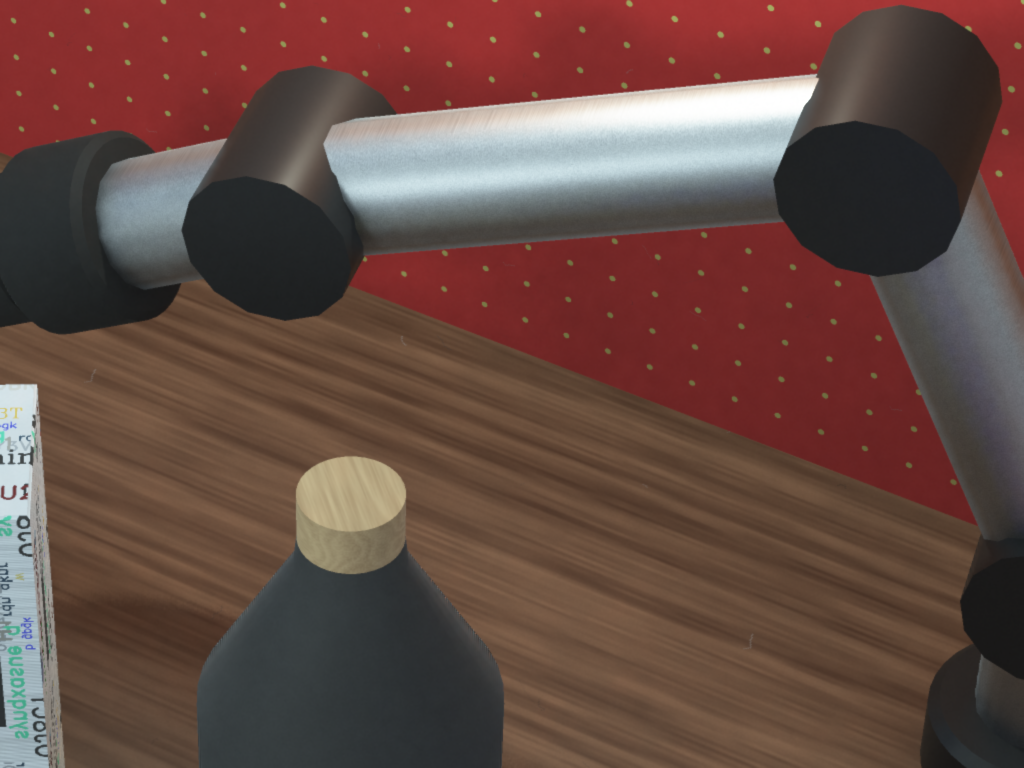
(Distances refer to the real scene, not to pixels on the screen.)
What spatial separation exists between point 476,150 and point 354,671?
266 mm

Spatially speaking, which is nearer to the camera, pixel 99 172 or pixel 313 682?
pixel 313 682

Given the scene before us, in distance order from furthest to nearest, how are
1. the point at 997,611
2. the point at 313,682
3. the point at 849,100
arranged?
the point at 997,611
the point at 849,100
the point at 313,682

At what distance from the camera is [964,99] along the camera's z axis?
1184 mm

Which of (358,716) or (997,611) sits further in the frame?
(997,611)

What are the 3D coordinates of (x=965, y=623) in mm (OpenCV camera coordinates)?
(157, 83, 1280)

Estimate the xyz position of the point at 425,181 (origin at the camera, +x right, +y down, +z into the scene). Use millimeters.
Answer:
(-29, -68, 1238)

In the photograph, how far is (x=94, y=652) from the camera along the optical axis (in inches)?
54.89

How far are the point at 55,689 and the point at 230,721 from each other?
11.3 centimetres

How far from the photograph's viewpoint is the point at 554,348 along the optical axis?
1521 millimetres

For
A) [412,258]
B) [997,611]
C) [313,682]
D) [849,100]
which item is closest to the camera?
[313,682]

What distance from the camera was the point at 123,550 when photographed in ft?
4.71

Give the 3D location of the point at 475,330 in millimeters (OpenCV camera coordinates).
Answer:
(-15, -22, 1538)

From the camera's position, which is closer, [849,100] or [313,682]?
[313,682]

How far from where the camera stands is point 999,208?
4.468 feet

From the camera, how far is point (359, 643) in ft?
3.33

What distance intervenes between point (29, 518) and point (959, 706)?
43.6cm

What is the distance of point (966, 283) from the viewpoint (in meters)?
1.20

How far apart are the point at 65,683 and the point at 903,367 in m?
0.34

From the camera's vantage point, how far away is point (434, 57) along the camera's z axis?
1459mm

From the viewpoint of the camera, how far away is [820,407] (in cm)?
146.6

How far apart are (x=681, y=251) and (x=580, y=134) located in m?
0.24

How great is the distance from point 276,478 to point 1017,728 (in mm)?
324
